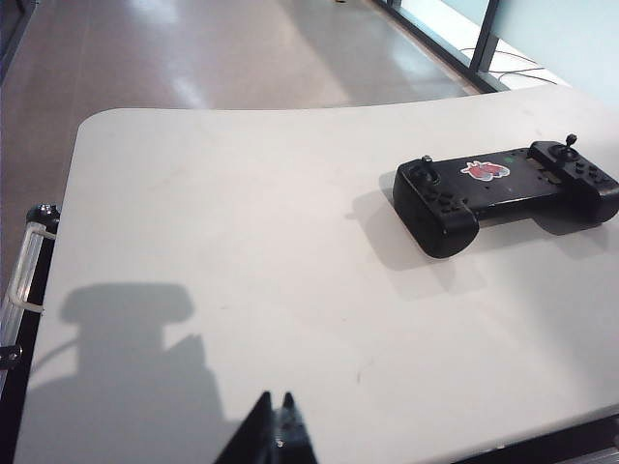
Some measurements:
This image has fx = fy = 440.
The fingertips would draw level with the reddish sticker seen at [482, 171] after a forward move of 0.366 m.
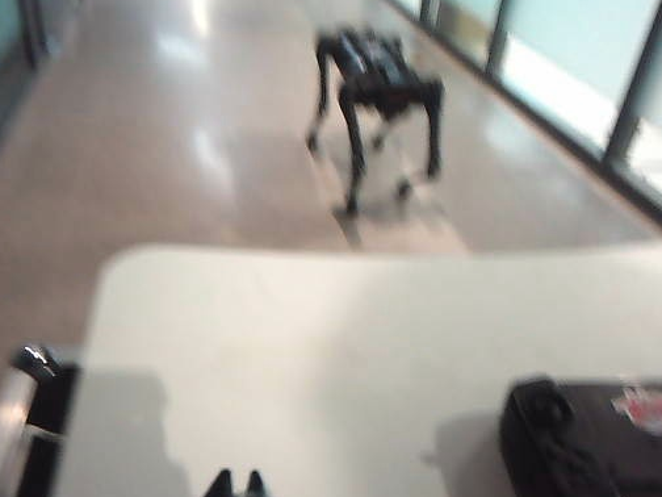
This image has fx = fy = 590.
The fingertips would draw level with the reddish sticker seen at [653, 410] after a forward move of 0.233 m.
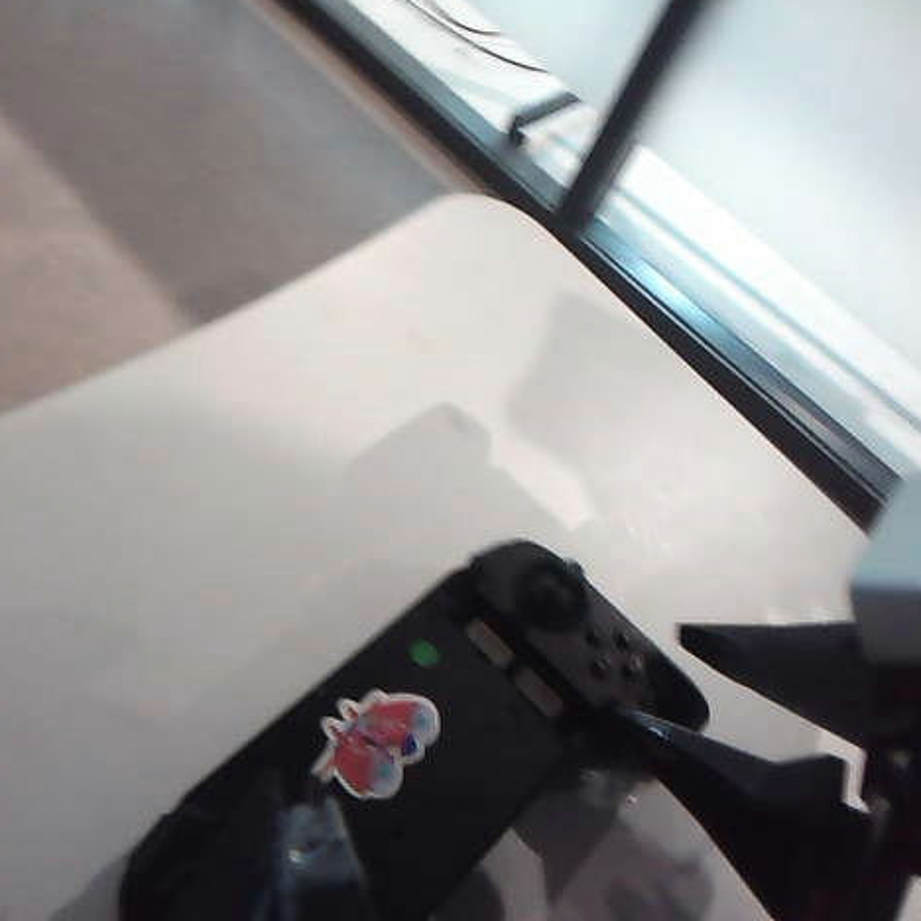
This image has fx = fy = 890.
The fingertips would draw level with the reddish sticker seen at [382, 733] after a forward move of 0.165 m.
